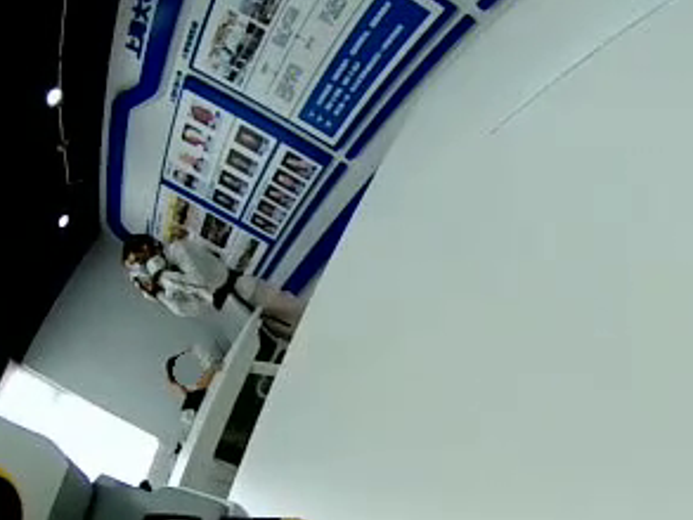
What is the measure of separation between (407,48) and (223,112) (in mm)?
1194

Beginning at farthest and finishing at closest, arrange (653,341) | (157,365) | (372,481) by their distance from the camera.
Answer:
(157,365) → (372,481) → (653,341)

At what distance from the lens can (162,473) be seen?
364.2 cm

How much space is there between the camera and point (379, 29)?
2207mm

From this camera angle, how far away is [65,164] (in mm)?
3505

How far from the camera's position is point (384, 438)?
26.3 centimetres

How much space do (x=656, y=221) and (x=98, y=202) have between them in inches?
178.65

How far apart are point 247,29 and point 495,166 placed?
2.429m

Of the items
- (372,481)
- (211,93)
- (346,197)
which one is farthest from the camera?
(346,197)

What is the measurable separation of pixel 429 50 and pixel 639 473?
237.8 centimetres

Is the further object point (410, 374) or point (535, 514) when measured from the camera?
point (410, 374)

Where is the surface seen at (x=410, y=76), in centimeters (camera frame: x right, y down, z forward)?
(26.9, -91.7, 235.6)

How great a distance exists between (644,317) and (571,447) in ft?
0.158

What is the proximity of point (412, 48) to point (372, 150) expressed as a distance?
0.704 m

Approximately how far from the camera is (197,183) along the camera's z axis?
345.7 cm

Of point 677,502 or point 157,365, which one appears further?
point 157,365

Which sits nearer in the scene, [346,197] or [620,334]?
[620,334]

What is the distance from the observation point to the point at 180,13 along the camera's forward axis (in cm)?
240.6

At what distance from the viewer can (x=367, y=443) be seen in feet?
0.918

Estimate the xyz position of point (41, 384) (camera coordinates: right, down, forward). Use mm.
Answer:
(-2669, 834, 3651)

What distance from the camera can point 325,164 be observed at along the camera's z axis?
9.800 feet

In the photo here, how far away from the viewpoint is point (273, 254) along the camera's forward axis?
382.3cm

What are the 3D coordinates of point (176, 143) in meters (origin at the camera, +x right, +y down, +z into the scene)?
(-1.158, -0.832, 3.211)
